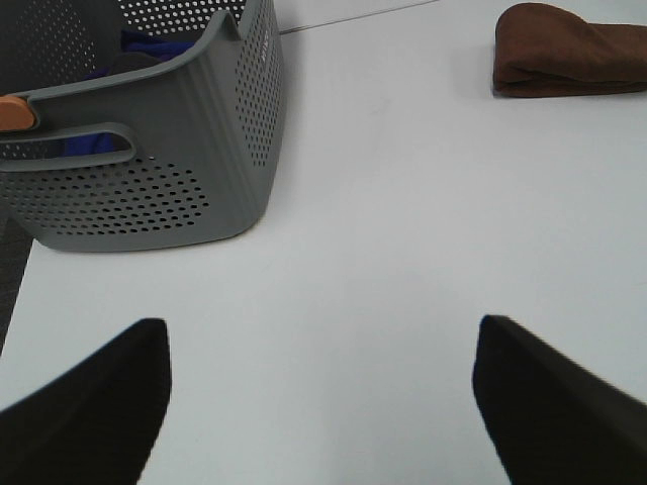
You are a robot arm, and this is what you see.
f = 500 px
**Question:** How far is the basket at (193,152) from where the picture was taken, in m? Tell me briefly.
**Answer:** In this image, the depth of the basket at (193,152) is roughly 0.380 m.

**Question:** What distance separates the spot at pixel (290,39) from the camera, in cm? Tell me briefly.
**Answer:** The depth of the spot at pixel (290,39) is 68.4 cm.

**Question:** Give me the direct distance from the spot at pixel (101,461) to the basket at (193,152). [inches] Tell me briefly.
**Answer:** From the spot at pixel (101,461) to the basket at (193,152) it is 12.3 in.

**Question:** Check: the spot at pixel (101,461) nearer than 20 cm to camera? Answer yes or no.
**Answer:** Yes.

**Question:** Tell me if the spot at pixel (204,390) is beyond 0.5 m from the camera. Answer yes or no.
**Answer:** No.

